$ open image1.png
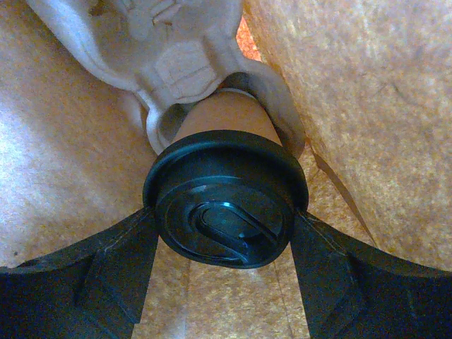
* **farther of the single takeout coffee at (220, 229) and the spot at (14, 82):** The spot at (14, 82)
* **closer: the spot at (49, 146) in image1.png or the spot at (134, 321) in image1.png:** The spot at (134, 321) in image1.png
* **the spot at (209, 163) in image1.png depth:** 11.9 cm
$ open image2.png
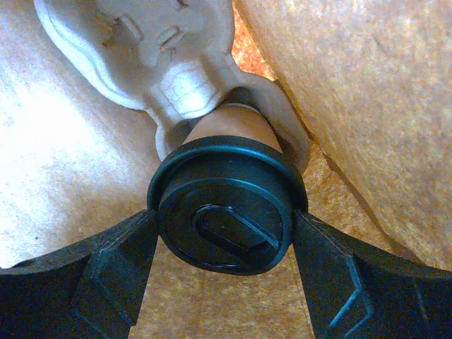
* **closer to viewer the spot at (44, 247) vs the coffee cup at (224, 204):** The coffee cup at (224, 204)
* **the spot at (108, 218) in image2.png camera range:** 23.4 cm
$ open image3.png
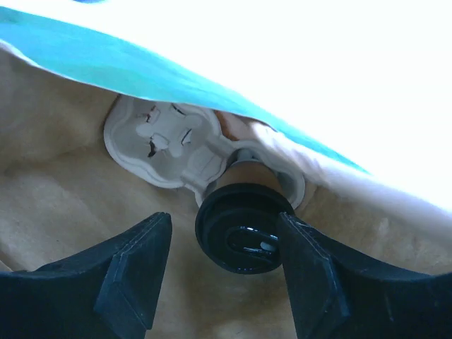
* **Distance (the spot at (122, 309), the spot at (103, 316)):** 1.3 cm
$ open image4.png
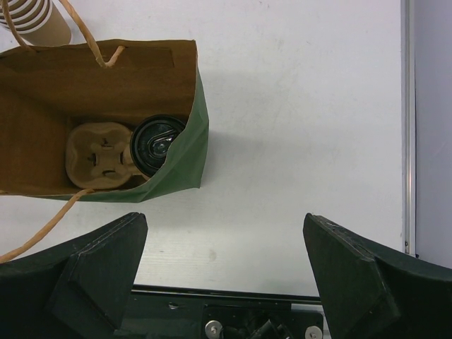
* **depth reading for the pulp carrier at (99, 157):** 47.7 cm
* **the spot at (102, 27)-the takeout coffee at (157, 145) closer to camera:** The takeout coffee at (157, 145)
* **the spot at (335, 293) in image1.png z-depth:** 8.6 cm
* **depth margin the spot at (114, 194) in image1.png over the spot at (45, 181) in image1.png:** 3.1 cm
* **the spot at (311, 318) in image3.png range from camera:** 8.7 cm
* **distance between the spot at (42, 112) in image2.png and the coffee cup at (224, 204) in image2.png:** 16.2 cm
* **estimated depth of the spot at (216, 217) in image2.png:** 13.3 cm
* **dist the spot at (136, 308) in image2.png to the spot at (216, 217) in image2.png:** 5.1 cm
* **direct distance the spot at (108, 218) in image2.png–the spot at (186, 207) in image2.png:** 13.5 cm
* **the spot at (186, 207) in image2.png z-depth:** 12.8 cm
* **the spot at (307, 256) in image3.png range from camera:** 9.3 cm
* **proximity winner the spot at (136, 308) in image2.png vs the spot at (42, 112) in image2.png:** The spot at (136, 308) in image2.png
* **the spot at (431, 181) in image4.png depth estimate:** 49.3 cm
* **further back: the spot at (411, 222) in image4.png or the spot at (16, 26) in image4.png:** The spot at (411, 222) in image4.png
